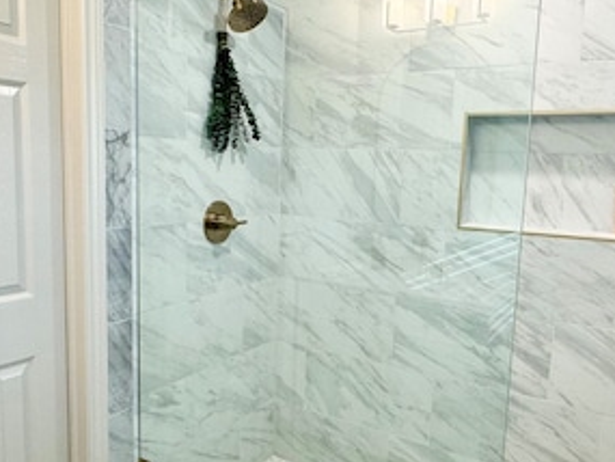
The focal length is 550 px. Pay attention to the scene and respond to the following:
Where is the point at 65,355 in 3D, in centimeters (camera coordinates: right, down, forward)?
(-72, 37, 162)

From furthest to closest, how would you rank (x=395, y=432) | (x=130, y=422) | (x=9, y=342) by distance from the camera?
(x=395, y=432) > (x=130, y=422) > (x=9, y=342)

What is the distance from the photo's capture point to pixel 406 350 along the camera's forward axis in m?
2.01

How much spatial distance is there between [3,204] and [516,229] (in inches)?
60.4

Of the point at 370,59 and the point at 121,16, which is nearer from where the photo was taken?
the point at 121,16

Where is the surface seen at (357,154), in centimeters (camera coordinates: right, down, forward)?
(19, -28, 207)

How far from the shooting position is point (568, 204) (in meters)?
1.80

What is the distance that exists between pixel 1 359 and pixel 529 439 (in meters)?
1.65

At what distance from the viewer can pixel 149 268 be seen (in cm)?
178

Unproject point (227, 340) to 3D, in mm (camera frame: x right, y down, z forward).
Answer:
(-310, 426, 2133)

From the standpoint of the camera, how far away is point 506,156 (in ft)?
6.25

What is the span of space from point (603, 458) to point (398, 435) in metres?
0.67

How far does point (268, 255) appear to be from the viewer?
224cm

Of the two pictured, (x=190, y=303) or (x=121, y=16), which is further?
(x=190, y=303)

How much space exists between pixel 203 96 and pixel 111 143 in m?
0.43

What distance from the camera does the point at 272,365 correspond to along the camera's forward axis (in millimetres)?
2315

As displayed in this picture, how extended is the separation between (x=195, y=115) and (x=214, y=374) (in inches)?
38.0

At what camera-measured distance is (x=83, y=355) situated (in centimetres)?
160

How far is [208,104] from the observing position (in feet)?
6.28

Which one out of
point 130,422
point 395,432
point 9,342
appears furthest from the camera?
point 395,432

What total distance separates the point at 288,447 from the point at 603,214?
1.51 m

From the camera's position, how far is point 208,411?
6.83ft

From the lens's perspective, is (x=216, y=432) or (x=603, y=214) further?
(x=216, y=432)
